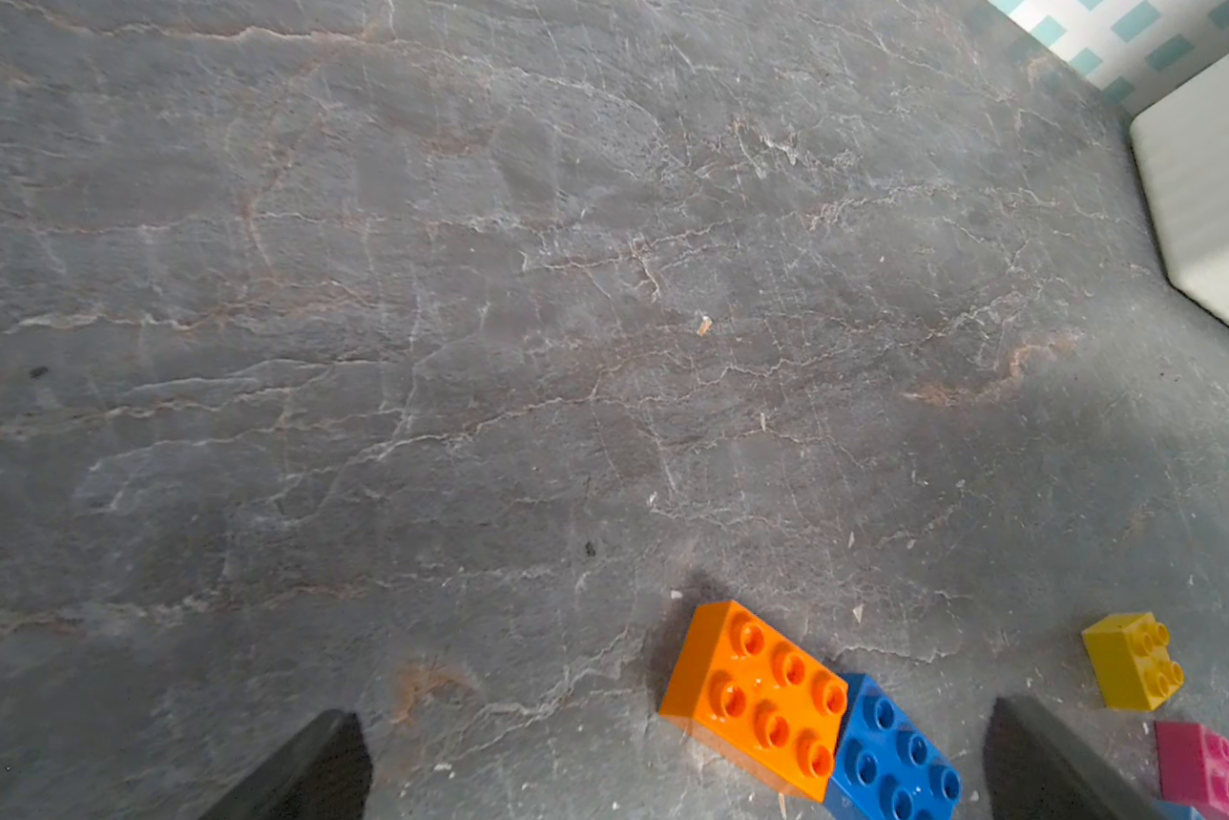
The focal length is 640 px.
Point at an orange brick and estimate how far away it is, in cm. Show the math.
Position in the image: (751, 696)
Endpoints: (683, 649), (835, 746)
Apparent size = sqrt((835 - 683)**2 + (746 - 649)**2) = 180 px
Actual size ~ 5.1 cm
Depth = focal length * actual size / apparent size = 640 * 5.1 / 180 = 18.1 cm
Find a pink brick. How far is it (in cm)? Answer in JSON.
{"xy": [1203, 764], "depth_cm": 28.5}
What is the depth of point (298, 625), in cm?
14.4
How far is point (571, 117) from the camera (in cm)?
23.3
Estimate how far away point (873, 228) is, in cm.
31.2
